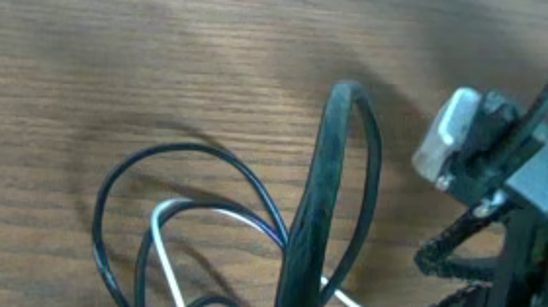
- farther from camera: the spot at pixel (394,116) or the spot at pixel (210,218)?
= spot at pixel (394,116)
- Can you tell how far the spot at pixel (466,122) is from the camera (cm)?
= 25.3
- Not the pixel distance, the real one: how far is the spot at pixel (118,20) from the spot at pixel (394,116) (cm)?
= 19.3
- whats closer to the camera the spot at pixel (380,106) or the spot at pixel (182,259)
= spot at pixel (182,259)
